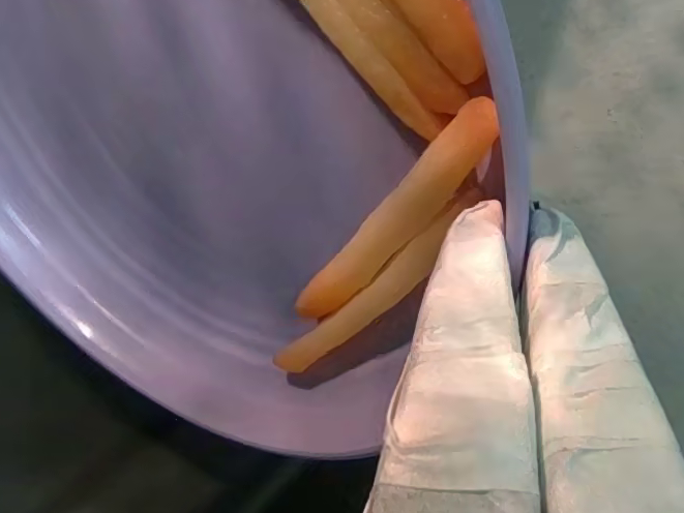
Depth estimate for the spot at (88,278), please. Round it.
25 cm
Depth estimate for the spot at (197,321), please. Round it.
25 cm
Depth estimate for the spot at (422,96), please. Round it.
16 cm
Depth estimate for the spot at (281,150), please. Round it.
21 cm
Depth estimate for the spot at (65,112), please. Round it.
24 cm
